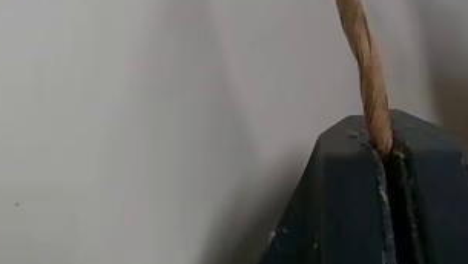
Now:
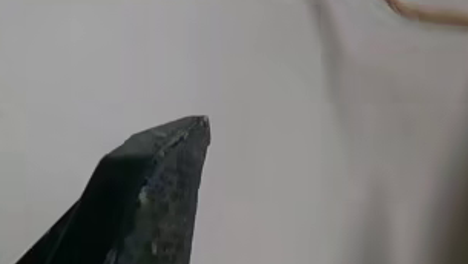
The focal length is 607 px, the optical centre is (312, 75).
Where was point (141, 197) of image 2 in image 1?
on the gripper
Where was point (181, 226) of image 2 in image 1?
on the gripper
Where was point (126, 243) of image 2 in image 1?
on the gripper
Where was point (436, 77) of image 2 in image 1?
out of view
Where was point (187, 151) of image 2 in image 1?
on the gripper
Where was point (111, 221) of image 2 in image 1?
on the gripper
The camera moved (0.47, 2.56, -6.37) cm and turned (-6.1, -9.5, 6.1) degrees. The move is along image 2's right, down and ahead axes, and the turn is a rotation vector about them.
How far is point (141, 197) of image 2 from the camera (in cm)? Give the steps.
Same point in image 1: it moves with the camera, so can't triangulate
Depth by eye ≈ 7.1 cm
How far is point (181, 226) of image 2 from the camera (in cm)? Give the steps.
Same point in image 1: it moves with the camera, so can't triangulate
Depth by eye ≈ 8.8 cm
